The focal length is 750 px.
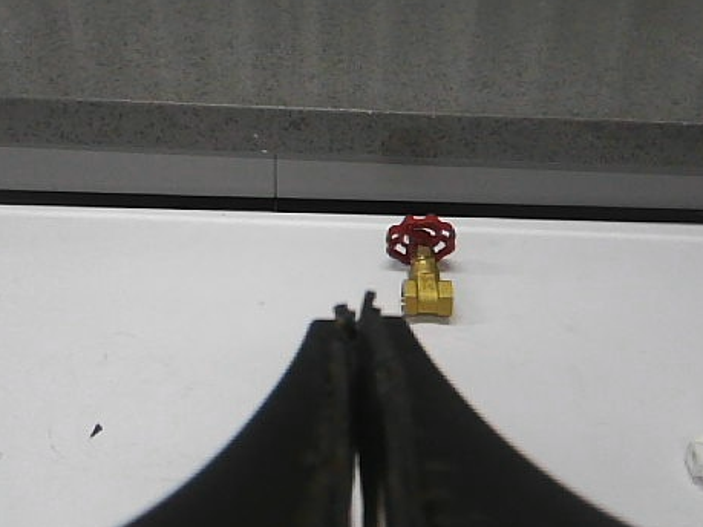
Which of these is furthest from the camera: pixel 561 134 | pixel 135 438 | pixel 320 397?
pixel 561 134

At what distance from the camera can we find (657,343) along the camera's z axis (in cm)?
51.4

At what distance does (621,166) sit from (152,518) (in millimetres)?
587

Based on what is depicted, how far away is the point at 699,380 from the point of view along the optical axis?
488 millimetres

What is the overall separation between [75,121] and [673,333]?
1.519ft

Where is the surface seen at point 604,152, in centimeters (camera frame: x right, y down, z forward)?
(20.0, -8.8, 59.0)

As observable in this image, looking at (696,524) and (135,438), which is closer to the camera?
(696,524)

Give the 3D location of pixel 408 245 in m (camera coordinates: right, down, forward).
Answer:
(0.042, -0.013, 0.561)

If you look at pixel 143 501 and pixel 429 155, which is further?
pixel 429 155

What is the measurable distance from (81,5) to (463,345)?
20.43 inches

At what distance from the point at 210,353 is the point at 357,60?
0.30 meters

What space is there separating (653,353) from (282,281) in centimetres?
25.9

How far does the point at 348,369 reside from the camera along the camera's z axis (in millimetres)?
106

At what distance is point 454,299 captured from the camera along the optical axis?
1.684 feet

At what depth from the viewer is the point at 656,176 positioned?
1.989 ft

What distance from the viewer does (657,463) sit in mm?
433

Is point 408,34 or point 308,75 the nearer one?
point 308,75

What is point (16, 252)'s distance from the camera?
0.57m

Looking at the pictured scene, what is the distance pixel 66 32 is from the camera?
67.6 cm

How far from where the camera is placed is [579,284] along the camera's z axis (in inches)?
22.20

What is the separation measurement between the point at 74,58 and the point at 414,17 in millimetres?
337

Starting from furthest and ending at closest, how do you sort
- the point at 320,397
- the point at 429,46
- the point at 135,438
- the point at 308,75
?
the point at 429,46 > the point at 308,75 > the point at 135,438 > the point at 320,397

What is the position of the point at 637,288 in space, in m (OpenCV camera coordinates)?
(0.212, 0.018, 0.561)
